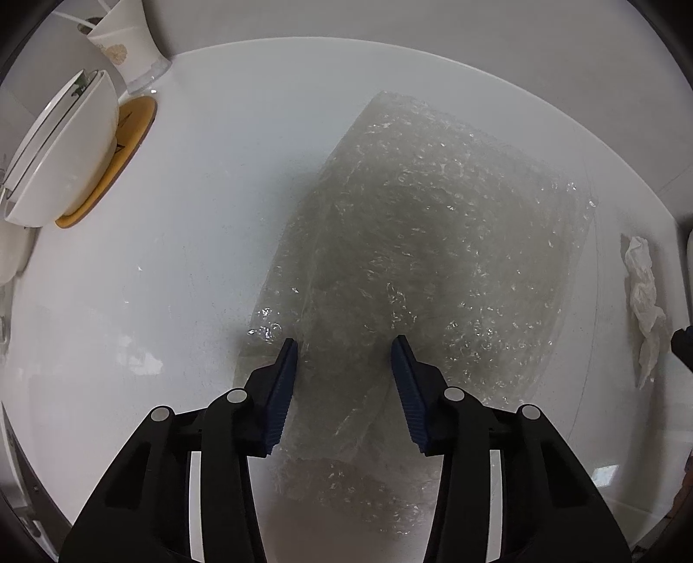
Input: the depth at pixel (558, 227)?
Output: 149 millimeters
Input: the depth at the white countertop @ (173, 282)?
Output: 151 millimeters
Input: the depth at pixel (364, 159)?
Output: 164 millimeters
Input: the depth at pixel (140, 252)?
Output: 158 millimeters
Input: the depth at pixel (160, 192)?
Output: 170 millimeters
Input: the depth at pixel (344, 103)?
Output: 180 millimeters
